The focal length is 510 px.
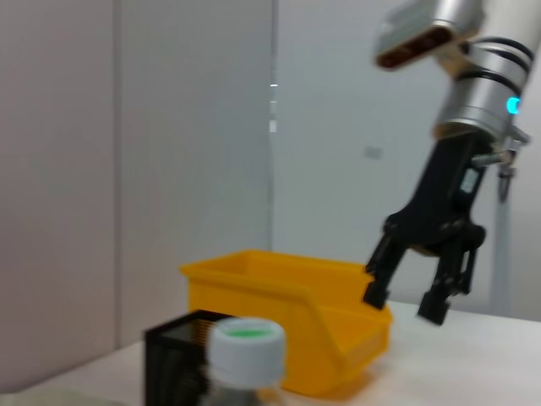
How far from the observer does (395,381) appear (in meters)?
0.582

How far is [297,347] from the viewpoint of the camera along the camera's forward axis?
0.533 metres

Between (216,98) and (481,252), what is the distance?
50.6cm

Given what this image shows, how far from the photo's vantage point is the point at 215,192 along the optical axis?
2.733ft

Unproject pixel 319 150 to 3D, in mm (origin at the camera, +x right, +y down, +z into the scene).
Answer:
(100, -101, 951)

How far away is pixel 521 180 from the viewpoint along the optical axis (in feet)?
7.130

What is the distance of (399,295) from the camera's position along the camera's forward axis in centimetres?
91.3

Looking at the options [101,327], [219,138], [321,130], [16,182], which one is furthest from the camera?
[321,130]

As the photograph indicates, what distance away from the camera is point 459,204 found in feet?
1.450

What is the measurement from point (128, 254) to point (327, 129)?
0.443 metres

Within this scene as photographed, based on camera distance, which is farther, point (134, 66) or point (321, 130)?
point (321, 130)

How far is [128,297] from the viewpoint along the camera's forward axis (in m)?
0.683

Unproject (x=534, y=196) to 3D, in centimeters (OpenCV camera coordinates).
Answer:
(111.7, -3.6, 215.3)

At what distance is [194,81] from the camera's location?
0.775 metres

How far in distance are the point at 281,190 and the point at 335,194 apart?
108 mm

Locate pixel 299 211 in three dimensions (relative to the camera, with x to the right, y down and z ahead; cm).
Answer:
(6.6, 1.1, 97.7)

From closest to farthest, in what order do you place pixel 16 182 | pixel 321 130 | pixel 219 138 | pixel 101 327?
pixel 16 182 → pixel 101 327 → pixel 219 138 → pixel 321 130

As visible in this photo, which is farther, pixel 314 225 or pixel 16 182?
pixel 314 225

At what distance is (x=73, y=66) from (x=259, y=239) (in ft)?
1.596

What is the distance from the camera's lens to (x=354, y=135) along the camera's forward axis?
3.023 feet

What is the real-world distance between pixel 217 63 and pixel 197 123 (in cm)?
11.0

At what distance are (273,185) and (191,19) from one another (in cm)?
35.3

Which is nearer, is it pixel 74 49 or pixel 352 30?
pixel 74 49
